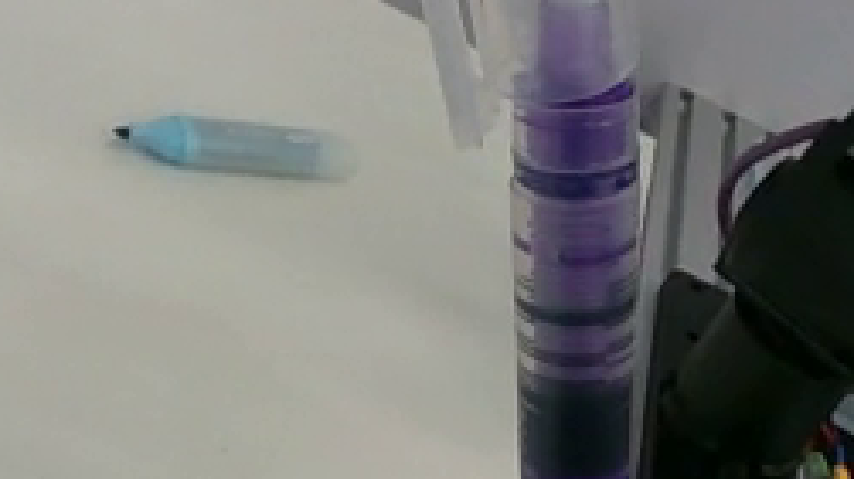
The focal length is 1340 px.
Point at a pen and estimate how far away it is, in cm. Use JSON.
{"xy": [202, 144], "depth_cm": 53.6}
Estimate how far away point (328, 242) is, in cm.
54.7
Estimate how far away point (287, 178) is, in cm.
56.5
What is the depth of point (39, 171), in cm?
49.7
